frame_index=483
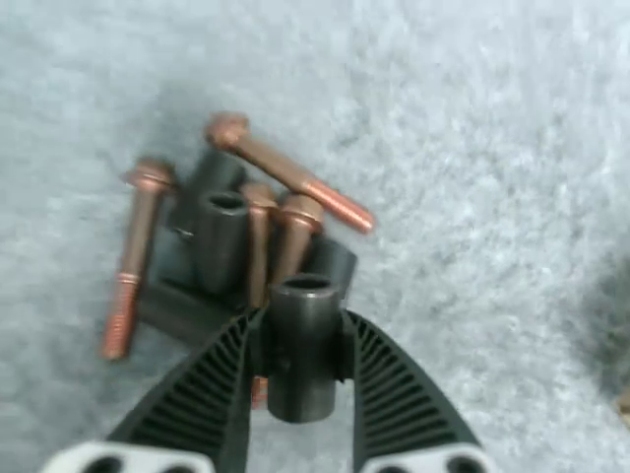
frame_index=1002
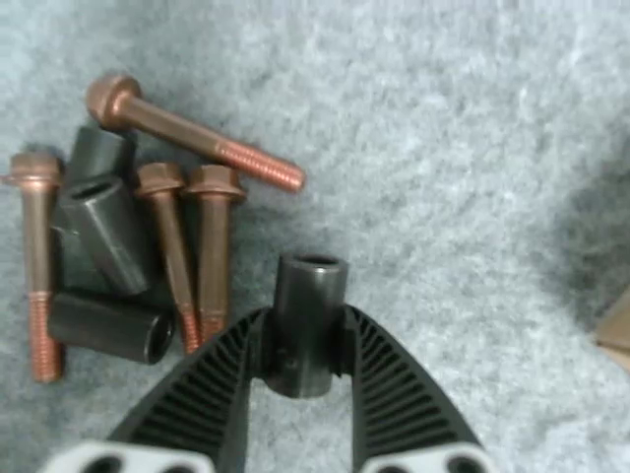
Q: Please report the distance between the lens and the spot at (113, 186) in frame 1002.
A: 129 millimeters
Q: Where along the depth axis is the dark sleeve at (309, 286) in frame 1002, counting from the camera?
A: 113 millimeters
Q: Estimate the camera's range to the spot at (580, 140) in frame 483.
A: 185 millimeters
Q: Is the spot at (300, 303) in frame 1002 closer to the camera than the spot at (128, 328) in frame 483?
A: yep
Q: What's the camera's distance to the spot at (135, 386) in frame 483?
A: 154 millimeters
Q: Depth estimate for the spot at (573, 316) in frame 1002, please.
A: 138 millimeters
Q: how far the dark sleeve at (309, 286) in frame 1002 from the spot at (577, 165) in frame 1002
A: 97 millimeters
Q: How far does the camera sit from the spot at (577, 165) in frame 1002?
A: 143 millimeters
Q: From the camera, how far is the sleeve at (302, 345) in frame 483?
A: 113 millimeters
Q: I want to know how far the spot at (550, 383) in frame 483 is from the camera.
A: 153 millimeters
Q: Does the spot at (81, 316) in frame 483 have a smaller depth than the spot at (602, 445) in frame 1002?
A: nope
